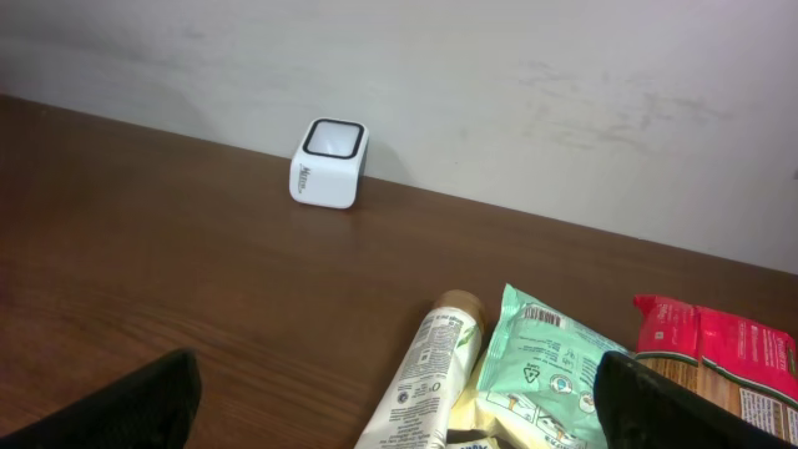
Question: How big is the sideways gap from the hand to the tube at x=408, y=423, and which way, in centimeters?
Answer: Right 0.7cm.

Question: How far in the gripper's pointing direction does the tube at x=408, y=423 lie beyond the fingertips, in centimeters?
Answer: 9.8cm.

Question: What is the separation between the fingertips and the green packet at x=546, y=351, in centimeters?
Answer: 18.9cm.

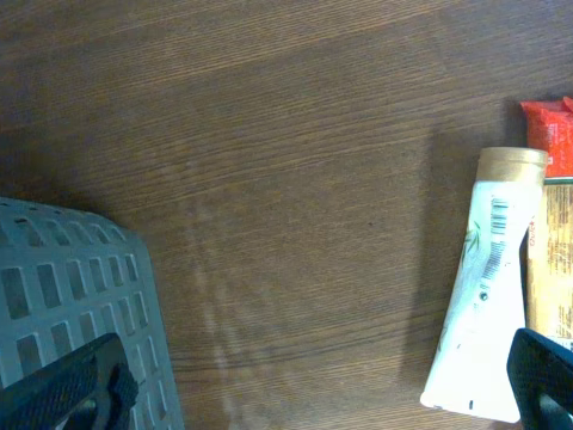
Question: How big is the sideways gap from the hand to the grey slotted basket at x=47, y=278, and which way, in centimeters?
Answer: Left 15.5cm.

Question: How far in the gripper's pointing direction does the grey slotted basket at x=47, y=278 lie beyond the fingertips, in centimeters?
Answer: 10.9cm.

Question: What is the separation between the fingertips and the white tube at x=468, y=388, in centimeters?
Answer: 26.5cm.

